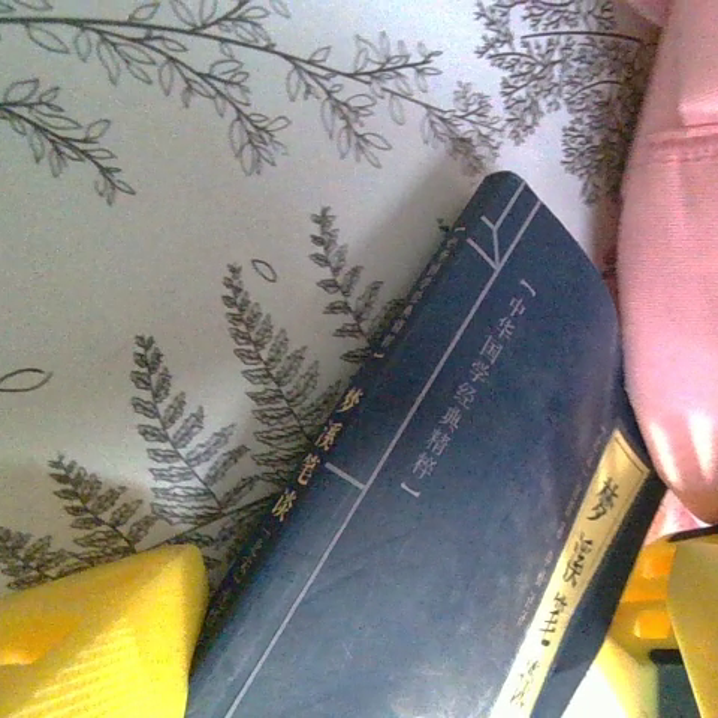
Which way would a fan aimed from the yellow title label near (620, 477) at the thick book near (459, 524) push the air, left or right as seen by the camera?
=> left
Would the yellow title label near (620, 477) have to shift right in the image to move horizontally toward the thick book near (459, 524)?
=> no
